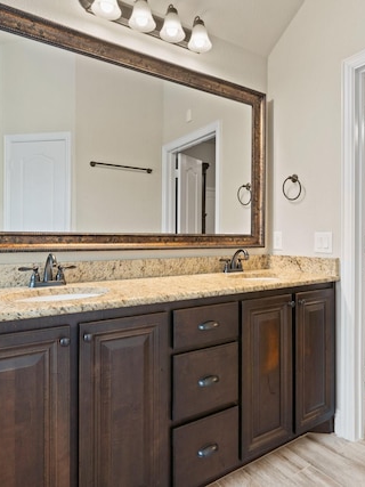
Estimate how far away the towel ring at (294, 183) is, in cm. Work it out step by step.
Edge pixels: (292, 173), (292, 201)
Actual size ≈ 18.8 cm
Apparent size = 201 − 173 = 28 px
Focal length ≈ 340 px
Distance = focal length × actual size / apparent size = 340 × 18.8 / 28 = 228.3 cm
